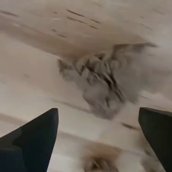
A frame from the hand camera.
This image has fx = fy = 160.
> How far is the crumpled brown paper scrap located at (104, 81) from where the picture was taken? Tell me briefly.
About 149 mm.
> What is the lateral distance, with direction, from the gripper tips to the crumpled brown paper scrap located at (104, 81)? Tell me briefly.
Maybe 10 mm right.
